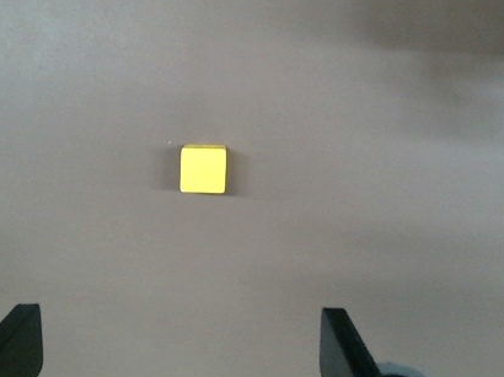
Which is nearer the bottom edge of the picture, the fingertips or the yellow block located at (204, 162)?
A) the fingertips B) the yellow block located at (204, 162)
A) the fingertips
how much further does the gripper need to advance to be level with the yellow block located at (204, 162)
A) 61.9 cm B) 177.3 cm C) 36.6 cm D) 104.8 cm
C) 36.6 cm
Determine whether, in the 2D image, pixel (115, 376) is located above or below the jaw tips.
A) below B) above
A) below
